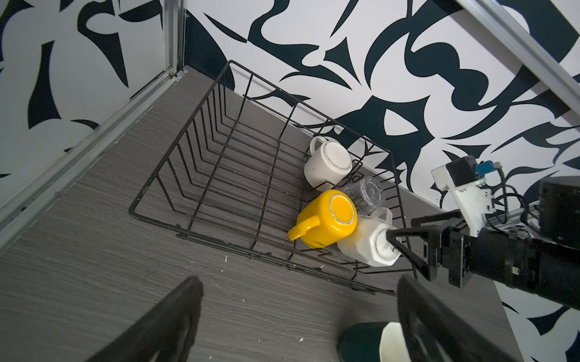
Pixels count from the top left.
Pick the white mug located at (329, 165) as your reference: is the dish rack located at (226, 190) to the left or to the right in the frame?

left

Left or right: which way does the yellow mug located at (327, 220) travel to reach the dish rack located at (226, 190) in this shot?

left

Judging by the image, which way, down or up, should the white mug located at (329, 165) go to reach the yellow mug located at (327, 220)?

down

